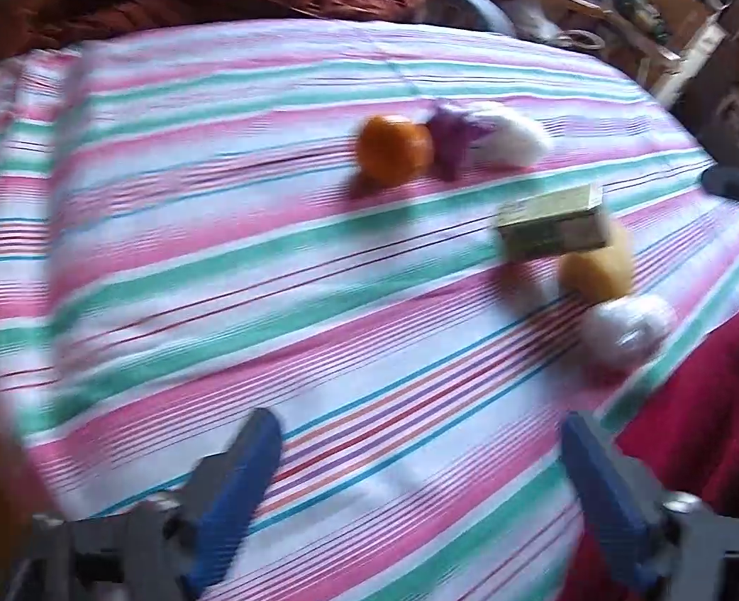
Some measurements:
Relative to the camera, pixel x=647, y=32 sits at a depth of 124.9 cm.
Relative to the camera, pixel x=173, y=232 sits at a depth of 22.5 cm.
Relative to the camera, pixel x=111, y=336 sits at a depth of 18.4 cm.
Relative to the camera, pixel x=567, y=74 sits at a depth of 53.1 cm.
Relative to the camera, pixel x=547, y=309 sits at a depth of 26.4 cm.
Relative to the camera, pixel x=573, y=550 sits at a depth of 17.7 cm.
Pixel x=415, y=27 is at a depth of 46.6 cm.
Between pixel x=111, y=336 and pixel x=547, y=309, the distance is 25.2 cm.
